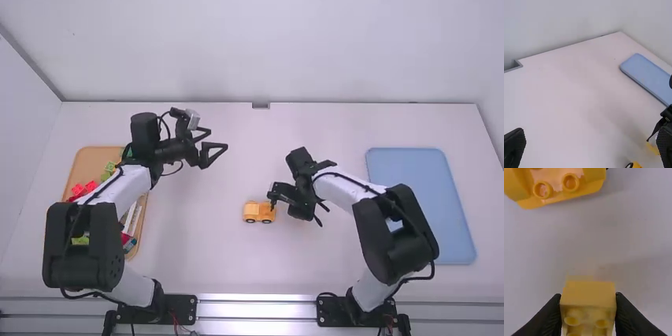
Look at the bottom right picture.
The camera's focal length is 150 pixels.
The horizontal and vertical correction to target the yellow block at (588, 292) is 0.0 cm left and 0.9 cm up.
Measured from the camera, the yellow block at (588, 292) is 8.9 cm away.
